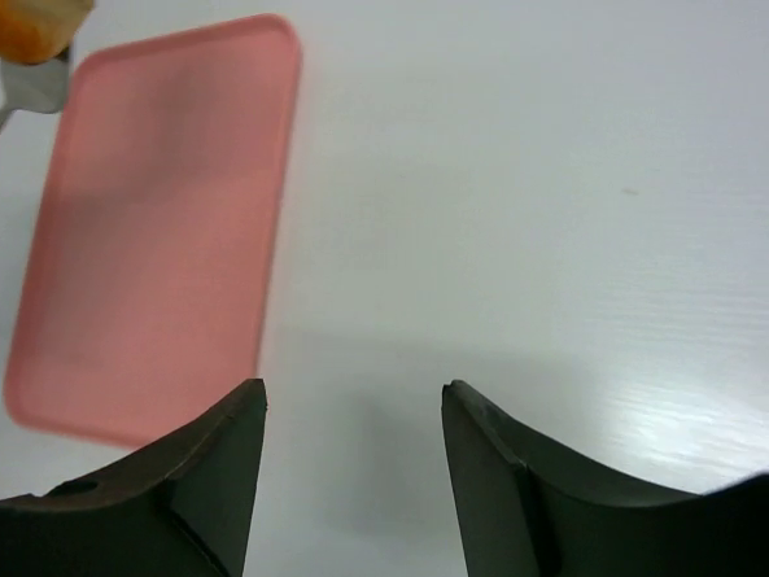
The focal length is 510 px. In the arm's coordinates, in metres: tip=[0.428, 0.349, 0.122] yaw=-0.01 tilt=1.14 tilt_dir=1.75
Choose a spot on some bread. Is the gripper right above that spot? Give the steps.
Bread: at (23, 31)
Where the gripper would land: (455, 414)
Gap right in the image ≈ -0.116 m
Gap up in the image ≈ 0.135 m
Image right, in the arm's axes = (cos(yaw), sin(yaw)) = (cos(-0.01), sin(-0.01)) = (1.000, -0.010)
Image up, in the arm's axes = (-sin(yaw), cos(yaw)) = (0.010, 1.000)
Move = gap right · image right + gap up · image up = -0.116 · (1.000, -0.010) + 0.135 · (0.010, 1.000) = (-0.115, 0.136) m
New position = tip + move = (0.428, 0.349) + (-0.115, 0.136) = (0.313, 0.485) m
Length of the move = √((-0.115)² + 0.136²) = 0.178 m
Lined up (within 0.02 m)? 0.178 ≥ 0.02, so no
